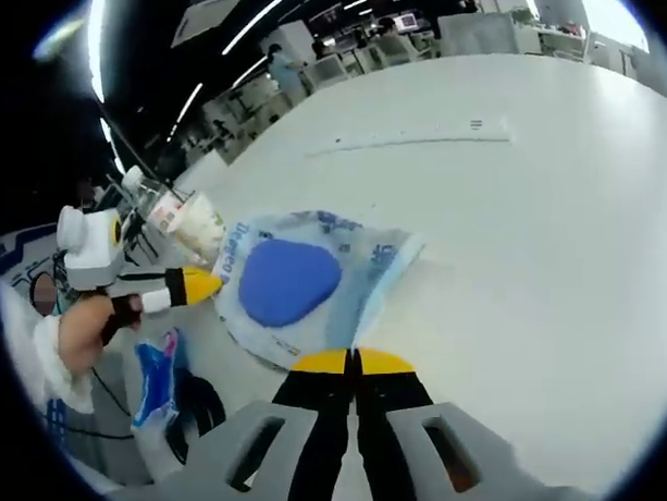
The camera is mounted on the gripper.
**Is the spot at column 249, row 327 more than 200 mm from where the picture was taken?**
no

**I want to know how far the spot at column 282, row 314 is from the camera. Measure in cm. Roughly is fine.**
16 cm

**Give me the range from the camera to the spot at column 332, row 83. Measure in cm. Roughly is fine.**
230 cm

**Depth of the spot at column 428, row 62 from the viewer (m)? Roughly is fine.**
0.49 m

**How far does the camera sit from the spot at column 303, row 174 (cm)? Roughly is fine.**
31 cm

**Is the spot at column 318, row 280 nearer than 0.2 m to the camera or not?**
yes

